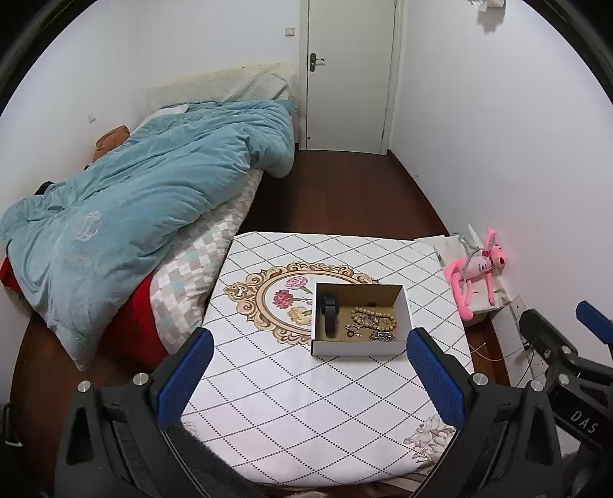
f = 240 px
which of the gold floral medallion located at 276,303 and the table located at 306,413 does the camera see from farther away The gold floral medallion lies farther out.
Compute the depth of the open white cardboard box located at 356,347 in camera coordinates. It's about 376 mm away.
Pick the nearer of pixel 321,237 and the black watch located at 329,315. The black watch located at 329,315 is closer.
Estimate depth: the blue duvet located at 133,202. I'd estimate 429 mm.
